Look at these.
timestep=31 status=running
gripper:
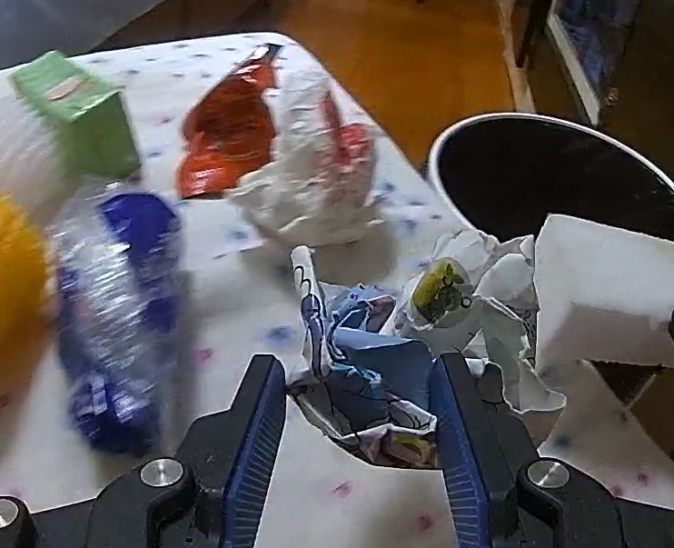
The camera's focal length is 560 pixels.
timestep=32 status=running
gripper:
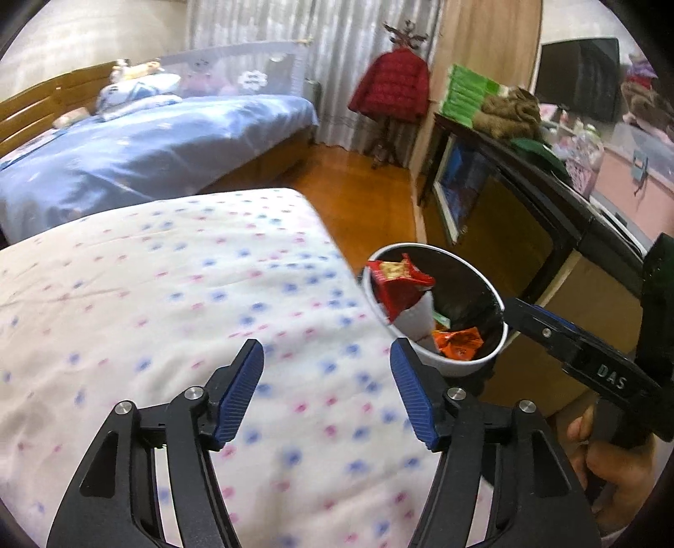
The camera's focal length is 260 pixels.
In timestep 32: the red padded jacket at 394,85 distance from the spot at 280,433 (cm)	224.7
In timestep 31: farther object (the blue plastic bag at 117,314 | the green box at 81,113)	green box
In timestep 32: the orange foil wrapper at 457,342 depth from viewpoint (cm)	31.9
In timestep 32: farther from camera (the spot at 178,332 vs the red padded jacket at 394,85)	red padded jacket at 394,85
